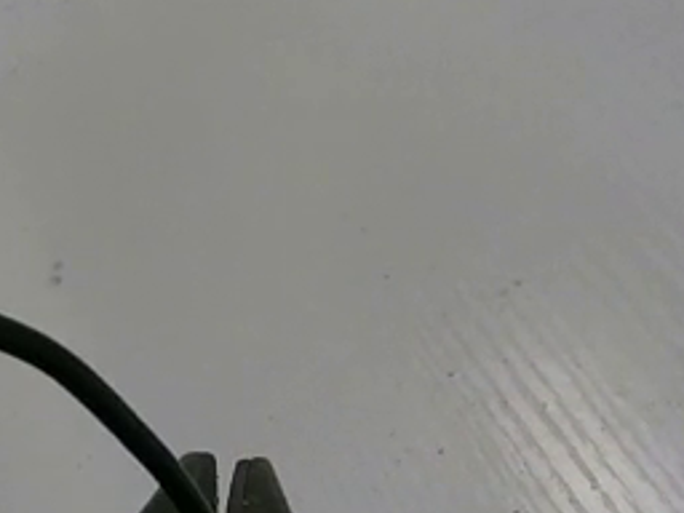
depth at the point at 279,199: 295 mm.
the point at 343,279 observed depth: 270 mm.
depth of the point at 482,158: 274 mm.
the point at 471,4 depth (from camera): 304 mm.
the point at 650,9 depth estimate: 277 mm.
